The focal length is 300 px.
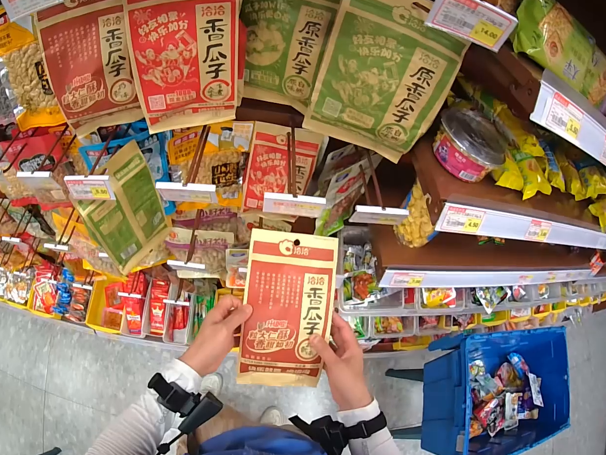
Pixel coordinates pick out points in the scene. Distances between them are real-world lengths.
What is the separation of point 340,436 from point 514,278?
0.555m

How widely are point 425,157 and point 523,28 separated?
9.53 inches

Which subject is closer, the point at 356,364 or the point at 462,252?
the point at 356,364

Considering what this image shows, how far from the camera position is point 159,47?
0.265 metres

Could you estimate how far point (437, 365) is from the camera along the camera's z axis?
32.97 inches

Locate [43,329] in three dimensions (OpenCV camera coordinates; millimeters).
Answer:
(-1292, 524, 1026)

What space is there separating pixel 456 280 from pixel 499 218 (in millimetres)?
223

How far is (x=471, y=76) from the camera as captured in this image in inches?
17.21

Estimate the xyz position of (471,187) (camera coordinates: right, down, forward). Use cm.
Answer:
(25.3, -5.8, 39.7)

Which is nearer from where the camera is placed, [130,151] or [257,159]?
[130,151]

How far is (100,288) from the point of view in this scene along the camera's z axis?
3.440ft

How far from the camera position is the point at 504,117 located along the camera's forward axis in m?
0.399

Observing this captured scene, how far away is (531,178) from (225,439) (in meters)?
0.653

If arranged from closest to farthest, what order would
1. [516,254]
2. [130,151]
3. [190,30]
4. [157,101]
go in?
[190,30]
[157,101]
[130,151]
[516,254]

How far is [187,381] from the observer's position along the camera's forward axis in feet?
1.044

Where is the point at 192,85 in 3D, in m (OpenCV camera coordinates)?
(-0.135, -0.175, 0.324)

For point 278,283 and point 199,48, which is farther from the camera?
point 278,283

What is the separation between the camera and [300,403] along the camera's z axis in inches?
46.01

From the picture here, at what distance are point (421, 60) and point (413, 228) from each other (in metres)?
0.302

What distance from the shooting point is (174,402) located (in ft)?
0.997

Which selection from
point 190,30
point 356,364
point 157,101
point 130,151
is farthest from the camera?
point 130,151

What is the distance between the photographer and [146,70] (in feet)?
0.935

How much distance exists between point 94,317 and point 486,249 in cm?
138.0
